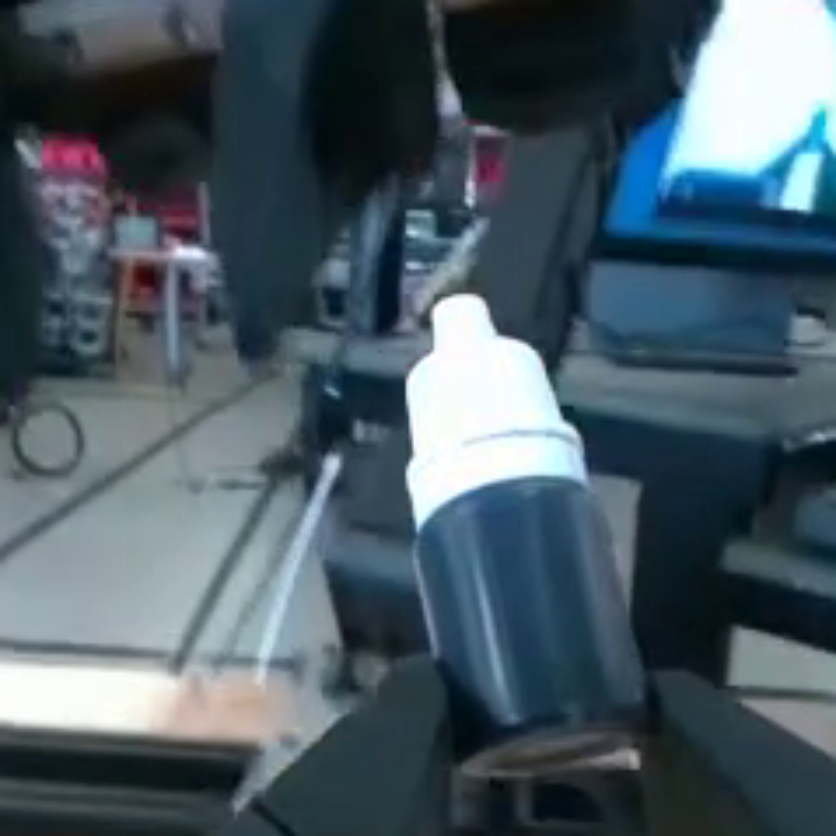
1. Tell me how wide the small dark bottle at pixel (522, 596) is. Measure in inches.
Approximately 0.7 in.
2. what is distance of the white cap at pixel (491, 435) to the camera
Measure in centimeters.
About 10.6 cm.
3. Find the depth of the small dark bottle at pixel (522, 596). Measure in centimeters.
Looks like 9.9 cm.
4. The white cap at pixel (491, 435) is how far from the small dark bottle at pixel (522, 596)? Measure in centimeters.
roughly 1.6 cm
